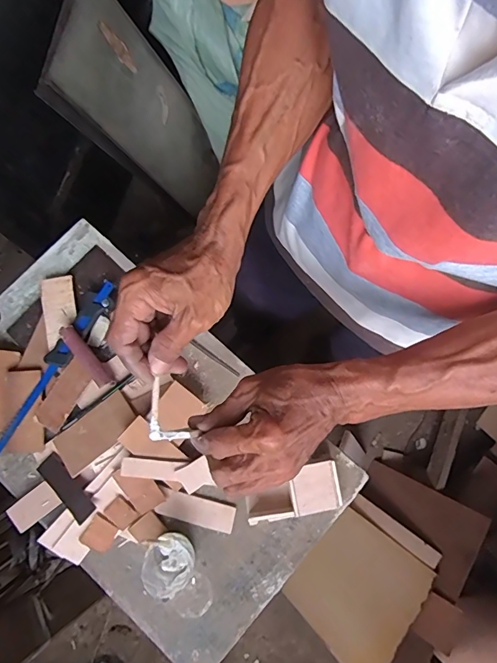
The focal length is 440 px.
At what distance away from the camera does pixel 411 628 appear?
2.814ft

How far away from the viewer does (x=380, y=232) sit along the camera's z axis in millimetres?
310

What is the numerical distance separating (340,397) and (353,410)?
1.7 cm

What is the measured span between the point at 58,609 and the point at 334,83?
941 millimetres

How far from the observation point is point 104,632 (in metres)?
1.061

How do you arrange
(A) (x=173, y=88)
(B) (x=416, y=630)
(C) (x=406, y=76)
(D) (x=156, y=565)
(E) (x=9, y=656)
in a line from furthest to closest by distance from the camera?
(A) (x=173, y=88), (B) (x=416, y=630), (E) (x=9, y=656), (D) (x=156, y=565), (C) (x=406, y=76)

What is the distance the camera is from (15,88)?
0.774 meters

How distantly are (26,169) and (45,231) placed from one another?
0.164 m

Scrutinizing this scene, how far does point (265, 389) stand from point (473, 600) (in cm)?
114.7

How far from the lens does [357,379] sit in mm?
335

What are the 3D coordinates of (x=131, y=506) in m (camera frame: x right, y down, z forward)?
(-0.157, 0.233, 0.589)

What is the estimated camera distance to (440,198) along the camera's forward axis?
0.835 feet

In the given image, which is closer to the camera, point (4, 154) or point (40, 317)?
point (40, 317)

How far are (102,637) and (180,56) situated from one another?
138.0 centimetres

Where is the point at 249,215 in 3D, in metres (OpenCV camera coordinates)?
(0.001, -0.092, 0.350)

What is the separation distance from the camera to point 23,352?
24.74 inches

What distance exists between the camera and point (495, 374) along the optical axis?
1.014 ft

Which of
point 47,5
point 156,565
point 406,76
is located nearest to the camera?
point 406,76

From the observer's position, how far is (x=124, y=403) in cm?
61.2

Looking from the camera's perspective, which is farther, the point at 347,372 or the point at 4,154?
the point at 4,154

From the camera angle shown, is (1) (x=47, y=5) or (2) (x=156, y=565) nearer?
(2) (x=156, y=565)

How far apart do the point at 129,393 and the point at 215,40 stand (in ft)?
2.302

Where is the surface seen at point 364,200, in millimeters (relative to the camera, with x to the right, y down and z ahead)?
(81, -91, 309)
